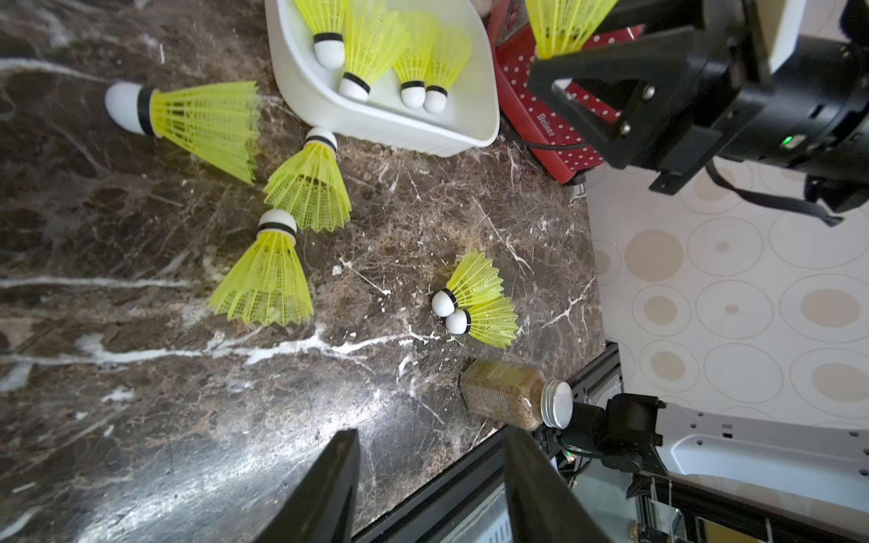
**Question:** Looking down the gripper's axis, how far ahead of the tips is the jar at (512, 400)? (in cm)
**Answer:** 16.0 cm.

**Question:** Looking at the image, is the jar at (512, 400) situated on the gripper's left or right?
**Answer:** Right.

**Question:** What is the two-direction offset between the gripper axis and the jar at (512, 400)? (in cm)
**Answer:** Right: 8.4 cm; down: 16.3 cm.

